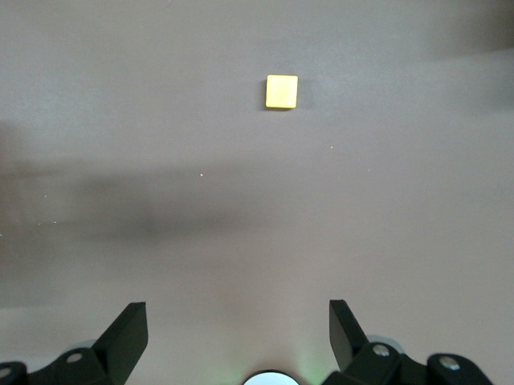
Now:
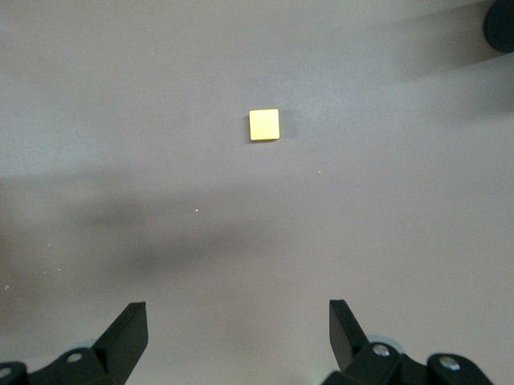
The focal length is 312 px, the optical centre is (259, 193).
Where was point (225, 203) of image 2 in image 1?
[231, 170]
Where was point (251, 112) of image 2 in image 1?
[270, 77]
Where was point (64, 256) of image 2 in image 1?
[61, 209]
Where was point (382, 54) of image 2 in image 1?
[412, 28]
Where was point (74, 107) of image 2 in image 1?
[80, 52]
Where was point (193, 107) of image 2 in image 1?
[207, 65]
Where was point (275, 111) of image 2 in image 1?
[295, 78]
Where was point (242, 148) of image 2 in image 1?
[255, 115]
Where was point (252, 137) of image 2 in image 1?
[267, 104]
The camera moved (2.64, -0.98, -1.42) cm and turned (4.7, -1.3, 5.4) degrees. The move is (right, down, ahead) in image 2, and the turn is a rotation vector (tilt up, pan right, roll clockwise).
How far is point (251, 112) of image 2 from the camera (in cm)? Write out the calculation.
In image 1: (270, 77)
Lens distortion: small
Corrected for the turn = (270, 77) rotated by (-4.7, 1.3, -5.4) degrees = (267, 104)
Parallax in x = 267 - 251 = 16 px
Pixels from centre = 267 - 259 = 8 px
Depth = (focal length · move right - pixels from centre · move ahead) / parallax = (312 · 2.64 - 8 · (-1.42)) / 16 = (823.68 - (-11.36)) / 16 = 835.04 / 16 = 52.2 cm
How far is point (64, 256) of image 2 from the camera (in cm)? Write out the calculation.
In image 1: (61, 209)
Lens distortion: small
Corrected for the turn = (61, 209) rotated by (-4.7, 1.3, -5.4) degrees = (72, 253)
Parallax in x = 72 - 64 = 8 px, too small to triangulate
Estimated depth ≈ 62.8 cm
